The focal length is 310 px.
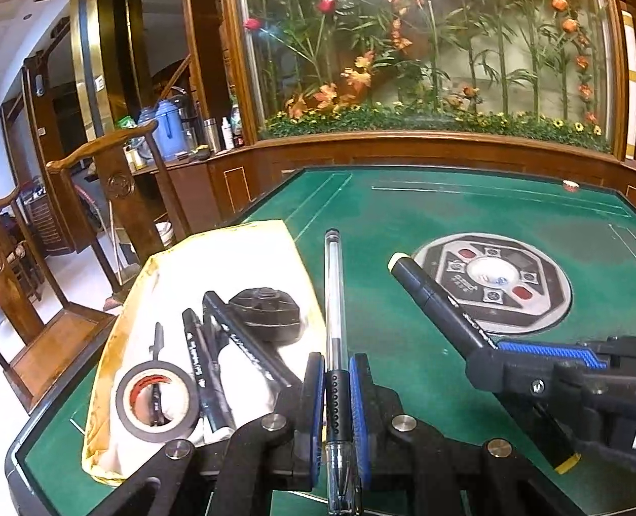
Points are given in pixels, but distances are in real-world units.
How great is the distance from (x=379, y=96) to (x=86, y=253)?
340.2 centimetres

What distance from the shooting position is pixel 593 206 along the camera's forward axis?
1.422ft

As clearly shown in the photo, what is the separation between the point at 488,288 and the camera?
29.0 centimetres

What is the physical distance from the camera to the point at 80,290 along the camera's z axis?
210.9cm

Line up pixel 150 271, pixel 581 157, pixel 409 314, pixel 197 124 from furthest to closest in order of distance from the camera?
pixel 197 124
pixel 581 157
pixel 150 271
pixel 409 314

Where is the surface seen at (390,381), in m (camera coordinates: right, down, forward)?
(0.054, 0.093, 0.217)

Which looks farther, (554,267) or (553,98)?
(553,98)

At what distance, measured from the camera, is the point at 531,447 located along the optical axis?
14.0 centimetres

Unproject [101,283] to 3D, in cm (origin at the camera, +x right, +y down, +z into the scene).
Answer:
(-181.5, 17.5, 214.0)

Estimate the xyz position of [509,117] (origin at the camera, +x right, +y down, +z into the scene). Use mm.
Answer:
(827, -642, 1082)

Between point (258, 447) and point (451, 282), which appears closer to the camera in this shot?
point (258, 447)

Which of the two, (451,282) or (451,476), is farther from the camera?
(451,282)

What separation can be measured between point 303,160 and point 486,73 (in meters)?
0.957

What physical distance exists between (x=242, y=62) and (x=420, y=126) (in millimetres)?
920

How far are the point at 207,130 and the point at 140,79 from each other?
96.6 cm

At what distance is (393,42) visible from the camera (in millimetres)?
1082

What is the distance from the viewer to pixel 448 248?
36.9 cm

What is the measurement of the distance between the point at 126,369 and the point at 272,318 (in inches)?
6.08

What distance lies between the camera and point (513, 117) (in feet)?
3.527

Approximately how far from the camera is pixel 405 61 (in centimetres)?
112.4

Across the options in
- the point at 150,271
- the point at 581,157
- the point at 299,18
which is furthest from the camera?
the point at 299,18

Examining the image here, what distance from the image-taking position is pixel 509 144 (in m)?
1.069
